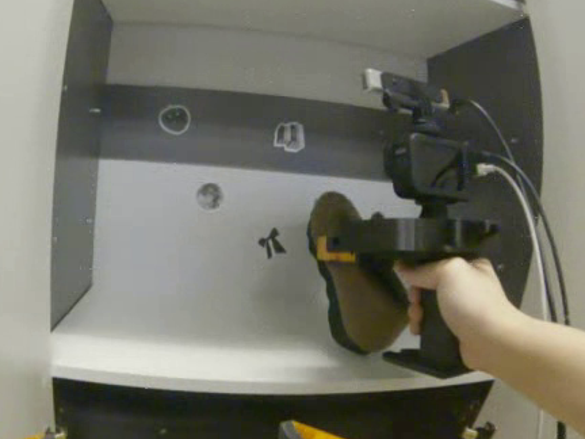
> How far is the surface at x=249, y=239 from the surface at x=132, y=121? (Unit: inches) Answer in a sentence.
The distance is about 9.9 inches.
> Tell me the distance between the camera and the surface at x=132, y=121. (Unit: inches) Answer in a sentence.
The camera is 21.8 inches from the surface at x=132, y=121.
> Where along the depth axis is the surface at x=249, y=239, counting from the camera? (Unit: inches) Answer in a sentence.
The surface at x=249, y=239 sits about 24.0 inches away.
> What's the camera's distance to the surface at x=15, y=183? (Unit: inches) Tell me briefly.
Roughly 9.2 inches.
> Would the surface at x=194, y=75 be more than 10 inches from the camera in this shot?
yes
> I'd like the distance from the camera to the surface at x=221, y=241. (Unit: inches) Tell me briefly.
23.7 inches or so.
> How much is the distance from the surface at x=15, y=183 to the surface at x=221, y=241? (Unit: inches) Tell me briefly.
Straight line: 15.0 inches.
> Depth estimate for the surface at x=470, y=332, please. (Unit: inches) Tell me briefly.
11.3 inches from the camera.
